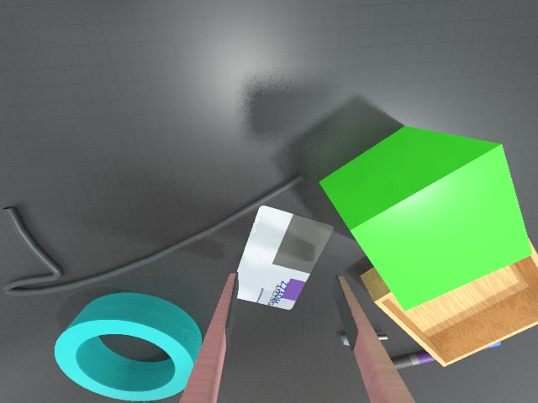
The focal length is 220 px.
1. Find the left/right offset of the block relative to the tips of the gripper.
1) 2 in right
2) 2 in left
1
2. What's the distance between the gripper's fingertips and the roll of tape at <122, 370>?
1) 5 in
2) 7 in
3) 3 in
2
3. Is the tray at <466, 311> still farther away than 2 in along the line the tool tip is pointing?
1) No
2) Yes
1
4. Compute the distance from the fingertips to the card. A rough figure will do.
1 in
5. Tell the distance of the fingers tips to the point at <248, 389>.
1) 7 in
2) 10 in
3) 5 in
1
